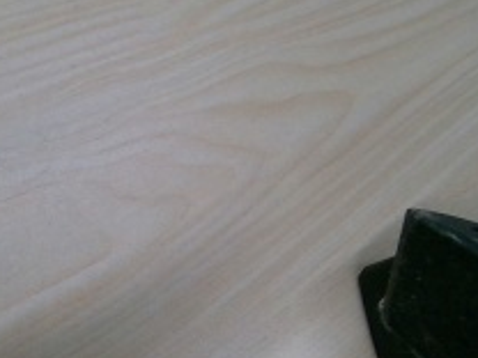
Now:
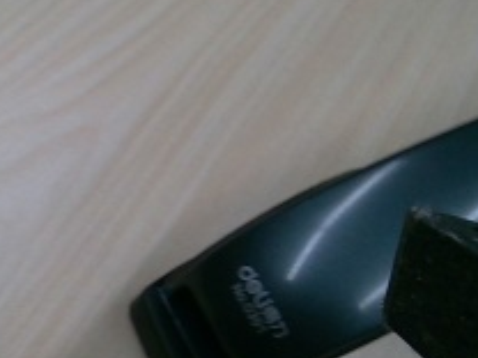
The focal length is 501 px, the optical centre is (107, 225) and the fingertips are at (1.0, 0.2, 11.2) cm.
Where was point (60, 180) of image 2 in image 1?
[313, 132]
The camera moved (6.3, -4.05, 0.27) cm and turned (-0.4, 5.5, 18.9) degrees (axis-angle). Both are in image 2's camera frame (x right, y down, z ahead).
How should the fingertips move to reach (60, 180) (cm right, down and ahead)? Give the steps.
Match in image 1: (313, 132)
Lens distortion: small
Without the rotation = (313, 132) rotated by (0.4, -5.5, -18.9) degrees = (220, 79)
Parallax in x = 220 - 60 = 160 px
Pixels from centre = 220 - 107 = 113 px
Depth = (focal length * move right - pixels from centre * move ahead) / parallax = (501 * 6.3 - 113 * 0.27) / 160 = (3156.3 - 30.51) / 160 = 3125.79 / 160 = 19.5 cm
Right of the camera = (x - centre x) * depth / focal length = (60 - 107) * 19.5 / 501 = -1.8 cm
Down from the camera = (y - centre y) * depth / focal length = (180 - 225) * 19.5 / 501 = -1.8 cm
From the fingertips = (right, down, depth) - fingertips = (-1.8, -1.8, 19.5) - (1.0, 0.2, 11.2) = (-2.8, -2.0, 8.3) cm
Would the fingertips close on that exact spot? no
